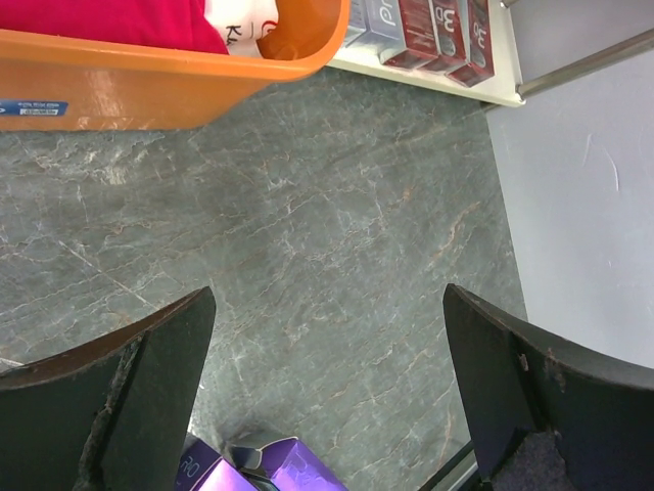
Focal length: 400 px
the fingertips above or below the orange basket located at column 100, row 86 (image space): Below.
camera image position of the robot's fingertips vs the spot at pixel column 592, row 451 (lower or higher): Higher.
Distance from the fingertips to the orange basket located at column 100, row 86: 17.2 cm.
